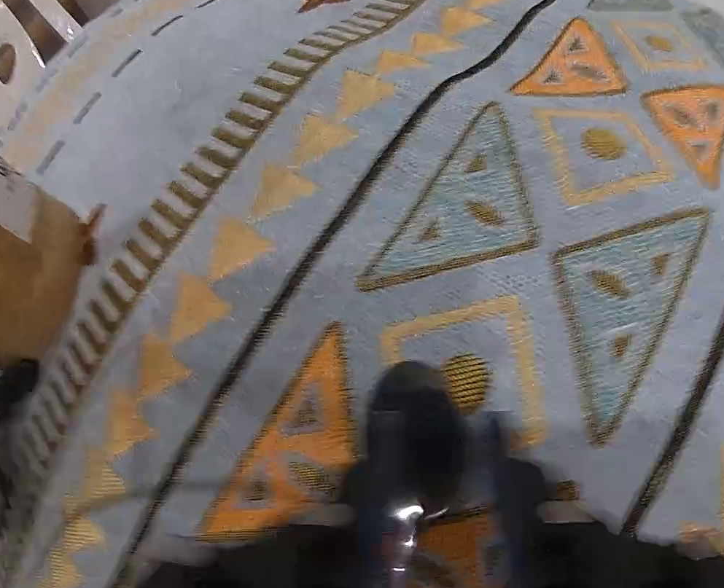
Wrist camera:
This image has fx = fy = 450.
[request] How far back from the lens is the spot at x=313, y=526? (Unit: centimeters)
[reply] approximately 8.1 cm
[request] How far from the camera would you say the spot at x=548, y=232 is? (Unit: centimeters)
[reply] approximately 13.4 cm
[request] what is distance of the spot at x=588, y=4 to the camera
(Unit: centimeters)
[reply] approximately 18.3 cm
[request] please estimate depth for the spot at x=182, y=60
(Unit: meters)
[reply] approximately 0.233 m
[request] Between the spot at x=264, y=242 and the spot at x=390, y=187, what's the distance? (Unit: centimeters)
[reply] approximately 4.9 cm
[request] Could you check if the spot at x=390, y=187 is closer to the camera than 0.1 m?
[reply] no
